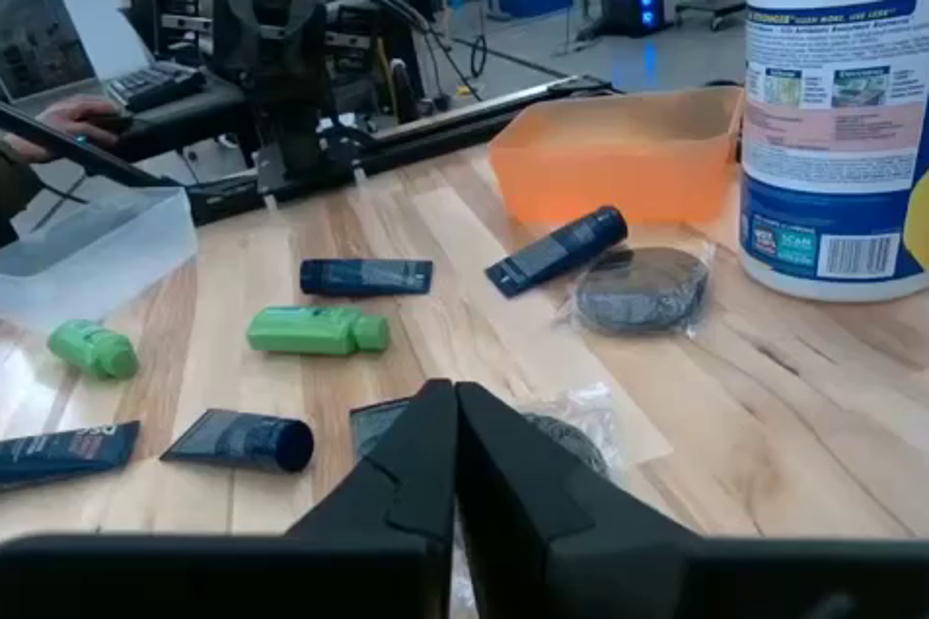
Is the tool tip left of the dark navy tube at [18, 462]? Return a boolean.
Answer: False
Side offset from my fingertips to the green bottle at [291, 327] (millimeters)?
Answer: Left 83 mm.
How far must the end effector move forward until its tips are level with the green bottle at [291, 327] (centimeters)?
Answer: 30.8 cm.
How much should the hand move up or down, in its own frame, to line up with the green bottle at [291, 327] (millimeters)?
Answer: Down 116 mm.
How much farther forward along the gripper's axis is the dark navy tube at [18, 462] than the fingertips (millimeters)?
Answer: 227 mm.
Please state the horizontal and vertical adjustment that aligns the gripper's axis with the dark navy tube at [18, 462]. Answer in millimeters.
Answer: Left 239 mm / down 171 mm.
